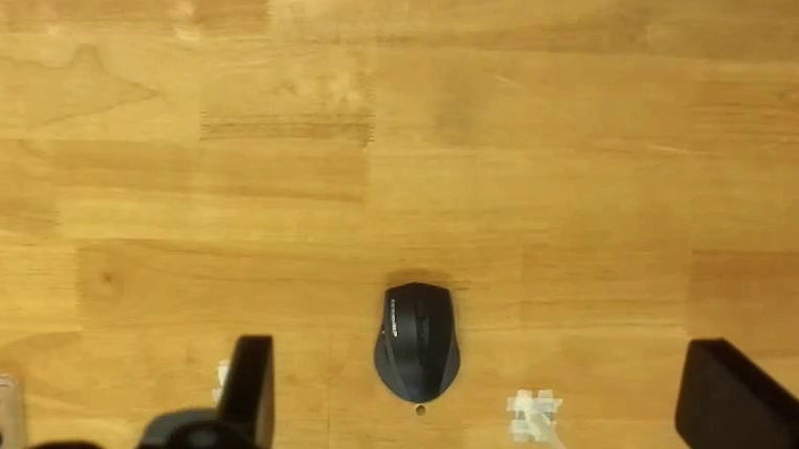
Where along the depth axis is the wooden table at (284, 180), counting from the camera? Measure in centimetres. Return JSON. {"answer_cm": 60.8}
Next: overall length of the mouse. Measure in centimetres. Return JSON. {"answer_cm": 10.4}
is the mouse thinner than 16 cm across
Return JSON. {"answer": true}
